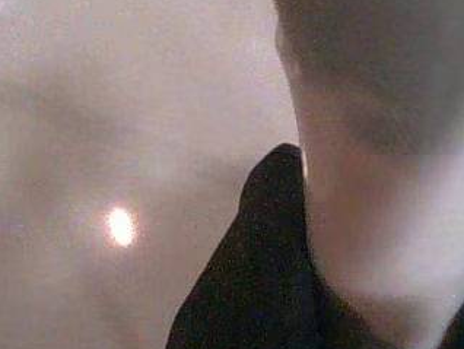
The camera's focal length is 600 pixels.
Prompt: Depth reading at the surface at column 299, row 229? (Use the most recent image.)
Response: 66 mm.

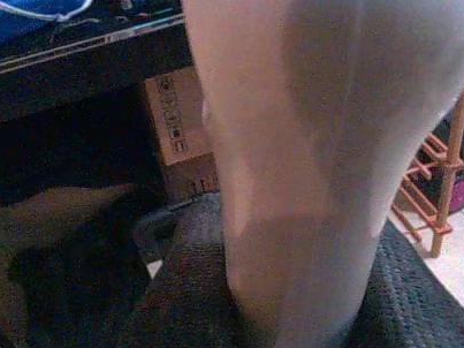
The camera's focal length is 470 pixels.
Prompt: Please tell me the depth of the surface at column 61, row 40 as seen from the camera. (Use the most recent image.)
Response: 538 mm.

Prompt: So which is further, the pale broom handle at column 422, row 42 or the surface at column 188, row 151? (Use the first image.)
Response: The surface at column 188, row 151.

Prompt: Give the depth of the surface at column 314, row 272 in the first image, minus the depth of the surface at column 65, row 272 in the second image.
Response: -820 mm.

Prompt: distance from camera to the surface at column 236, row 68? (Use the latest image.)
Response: 62 mm.

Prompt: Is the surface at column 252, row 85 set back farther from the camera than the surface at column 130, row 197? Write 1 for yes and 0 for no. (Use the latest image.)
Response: 0

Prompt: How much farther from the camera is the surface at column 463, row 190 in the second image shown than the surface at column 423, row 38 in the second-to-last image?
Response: 1057 mm.

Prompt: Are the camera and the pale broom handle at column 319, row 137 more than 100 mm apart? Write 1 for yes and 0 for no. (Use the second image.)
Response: 0

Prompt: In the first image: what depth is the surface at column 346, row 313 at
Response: 66 mm.

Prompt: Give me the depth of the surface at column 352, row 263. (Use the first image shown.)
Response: 64 mm.

